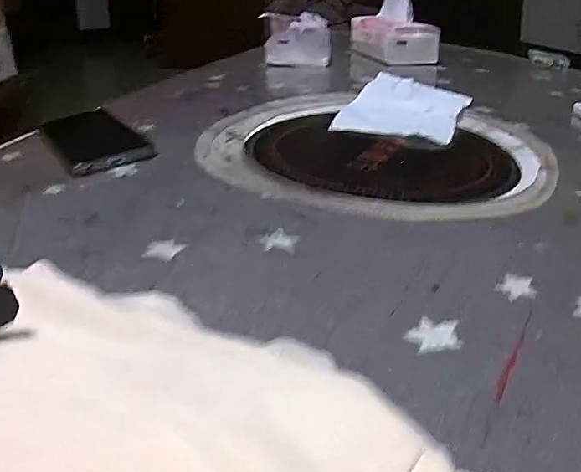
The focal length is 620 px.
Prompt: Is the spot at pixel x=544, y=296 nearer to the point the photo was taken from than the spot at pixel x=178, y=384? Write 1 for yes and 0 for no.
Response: 0

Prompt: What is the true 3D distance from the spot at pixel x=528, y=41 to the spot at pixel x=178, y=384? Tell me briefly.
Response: Somewhere around 493.5 cm.

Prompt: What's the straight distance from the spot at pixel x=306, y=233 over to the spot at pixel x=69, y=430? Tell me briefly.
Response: About 21.1 cm.

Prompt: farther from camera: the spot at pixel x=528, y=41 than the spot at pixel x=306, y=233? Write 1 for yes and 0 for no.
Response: 1

